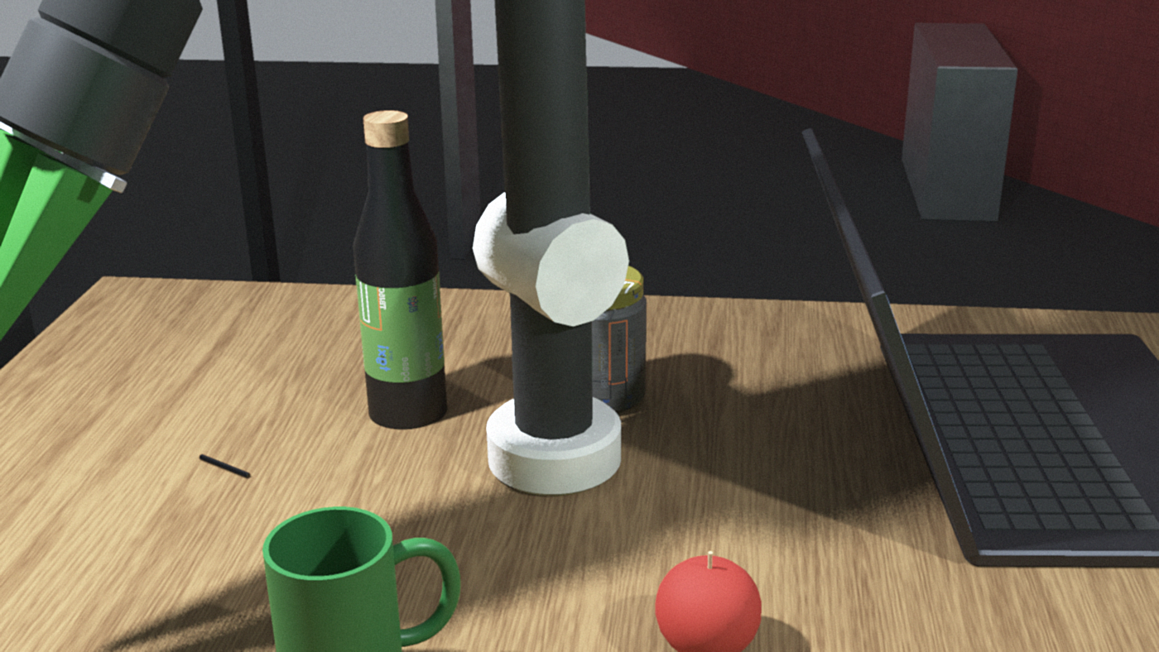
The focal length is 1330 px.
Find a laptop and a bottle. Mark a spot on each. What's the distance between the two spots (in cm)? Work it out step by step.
Laptop: at (1026, 429), depth: about 95.1 cm
Bottle: at (398, 286), depth: about 93.8 cm
Gap across the image: about 45.9 cm
Depth gap = 95.1 - 93.8 = 1.3 cm
Distance = sqrt(gap across the image^2 + depth gap^2) = sqrt(45.9^2 + 1.3^2) = 45.9 cm
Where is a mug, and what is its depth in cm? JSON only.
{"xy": [349, 596], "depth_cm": 66.7}
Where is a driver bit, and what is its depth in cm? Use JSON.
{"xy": [224, 466], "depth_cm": 93.7}
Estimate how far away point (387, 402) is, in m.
0.980
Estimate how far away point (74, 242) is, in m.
3.654
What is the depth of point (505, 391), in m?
1.040
